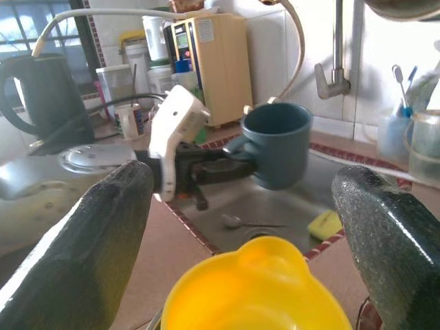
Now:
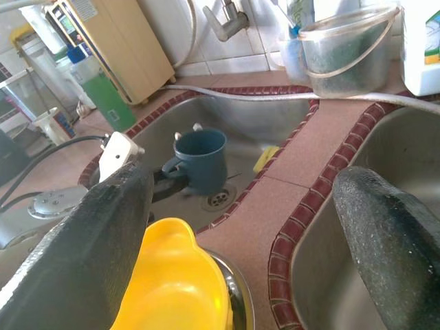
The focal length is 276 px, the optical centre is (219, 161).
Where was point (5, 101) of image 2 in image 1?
[93, 84]
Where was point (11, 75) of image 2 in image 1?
[106, 65]
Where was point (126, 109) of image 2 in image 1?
[203, 127]
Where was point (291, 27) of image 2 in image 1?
[403, 106]
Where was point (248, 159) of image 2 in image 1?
[301, 214]
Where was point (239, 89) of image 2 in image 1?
[319, 146]
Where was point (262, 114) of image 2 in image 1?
hidden
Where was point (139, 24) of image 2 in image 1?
[241, 60]
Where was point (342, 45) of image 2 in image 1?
out of view
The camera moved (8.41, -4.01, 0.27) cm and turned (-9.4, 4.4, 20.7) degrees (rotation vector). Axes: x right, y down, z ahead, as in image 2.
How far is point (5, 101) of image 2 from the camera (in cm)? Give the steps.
Match in image 1: (93, 84)
Lens distortion: small
Without the rotation = (93, 84) rotated by (9.4, -4.4, -20.7) degrees = (30, 89)
Disparity in x = 30 - 5 = 25 px
Pixels from centre = 30 - 219 = -189 px
Depth = (focal length · move right - pixels from centre · move ahead) / disparity = (276 · 8.41 - (-189) · 0.27) / 25 = (2321.16 - (-51.03)) / 25 = 2372.19 / 25 = 94.9 cm
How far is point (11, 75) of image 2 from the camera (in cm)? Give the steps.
Match in image 1: (106, 65)
Lens distortion: small
Without the rotation = (106, 65) rotated by (9.4, -4.4, -20.7) degrees = (34, 63)
Disparity in x = 34 - 11 = 23 px
Pixels from centre = 34 - 219 = -185 px
Depth = (focal length · move right - pixels from centre · move ahead) / disparity = (276 · 8.41 - (-185) · 0.27) / 23 = (2321.16 - (-49.95)) / 23 = 2371.11 / 23 = 103.1 cm
